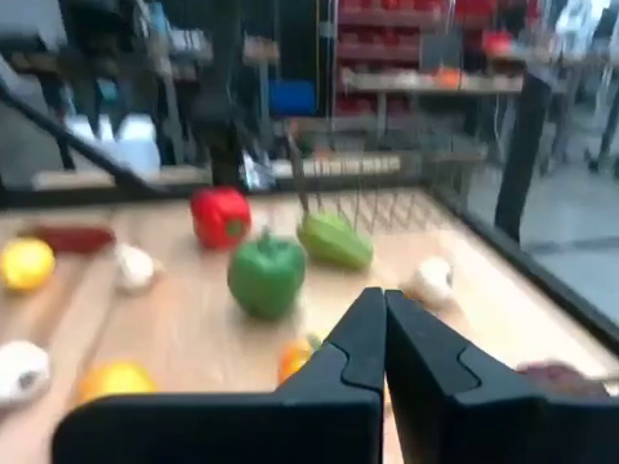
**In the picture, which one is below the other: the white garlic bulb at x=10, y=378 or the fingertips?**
the white garlic bulb at x=10, y=378

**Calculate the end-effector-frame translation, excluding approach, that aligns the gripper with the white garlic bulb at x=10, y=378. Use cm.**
left 26.7, down 15.9

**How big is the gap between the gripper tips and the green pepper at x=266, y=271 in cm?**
30.9

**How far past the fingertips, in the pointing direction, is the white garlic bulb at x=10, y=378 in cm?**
16.2

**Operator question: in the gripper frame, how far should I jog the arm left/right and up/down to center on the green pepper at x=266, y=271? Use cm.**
left 8.8, down 12.1

